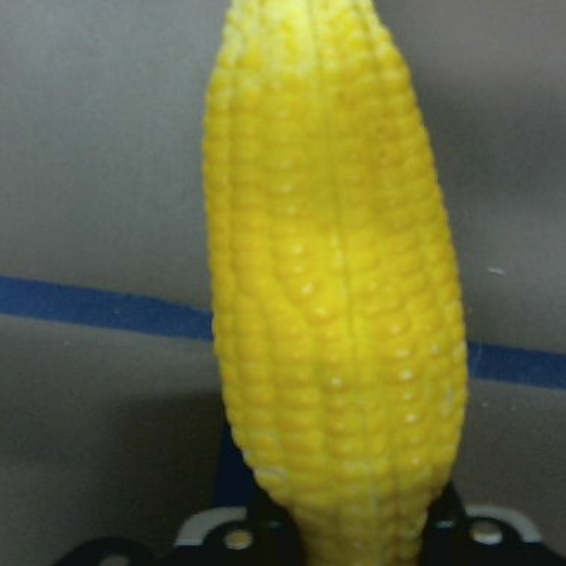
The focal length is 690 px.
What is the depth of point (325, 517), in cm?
12.3
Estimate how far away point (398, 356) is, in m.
0.119
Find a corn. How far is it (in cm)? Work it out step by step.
Location: (340, 318)
Endpoints: (208, 239), (447, 222)
Size in the image = sqrt((447 - 208)^2 + (239 - 222)^2) = 240 px
Real size: about 4.4 cm
Depth = focal length * real size / size in the image = 690 * 4.4 / 240 = 12.7 cm
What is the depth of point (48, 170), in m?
0.164
